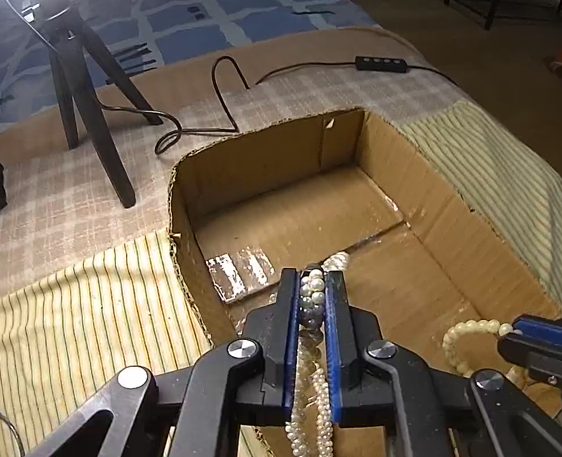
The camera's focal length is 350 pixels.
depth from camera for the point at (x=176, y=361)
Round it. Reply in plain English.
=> About 9 inches from the camera.
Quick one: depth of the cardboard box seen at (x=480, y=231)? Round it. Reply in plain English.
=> About 8 inches from the camera.
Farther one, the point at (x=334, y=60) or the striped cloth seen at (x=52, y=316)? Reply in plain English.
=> The point at (x=334, y=60), I'd say.
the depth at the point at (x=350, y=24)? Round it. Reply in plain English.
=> Approximately 21 inches.
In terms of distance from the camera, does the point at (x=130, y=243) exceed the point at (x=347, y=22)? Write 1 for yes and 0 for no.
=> 0
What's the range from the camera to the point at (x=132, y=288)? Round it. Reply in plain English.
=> The camera is 10 inches from the point at (x=132, y=288).
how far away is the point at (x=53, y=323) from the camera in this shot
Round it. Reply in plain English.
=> About 9 inches.
